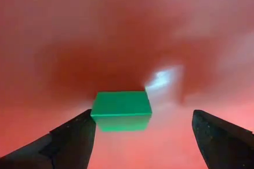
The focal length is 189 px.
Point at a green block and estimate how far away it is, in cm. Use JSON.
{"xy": [121, 112], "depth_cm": 9.8}
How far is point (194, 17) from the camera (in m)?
0.109
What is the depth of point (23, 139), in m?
0.138
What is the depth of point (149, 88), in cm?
12.5
